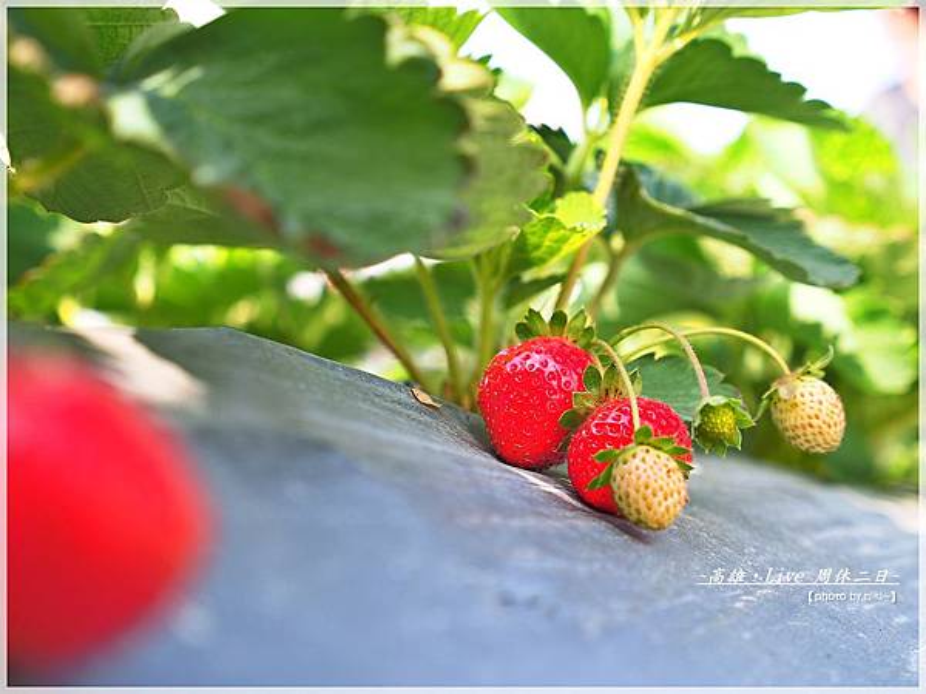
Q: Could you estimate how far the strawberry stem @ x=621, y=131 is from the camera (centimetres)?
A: 40.0 centimetres.
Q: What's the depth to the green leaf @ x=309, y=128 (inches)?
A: 10.0 inches.
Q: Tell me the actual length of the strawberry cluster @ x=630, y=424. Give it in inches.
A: 3.2 inches.
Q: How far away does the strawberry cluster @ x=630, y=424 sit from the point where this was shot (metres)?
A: 0.322 metres.
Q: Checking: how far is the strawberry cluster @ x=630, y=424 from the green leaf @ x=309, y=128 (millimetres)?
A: 105 millimetres.
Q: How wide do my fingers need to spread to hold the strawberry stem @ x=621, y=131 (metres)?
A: 0.004 metres.
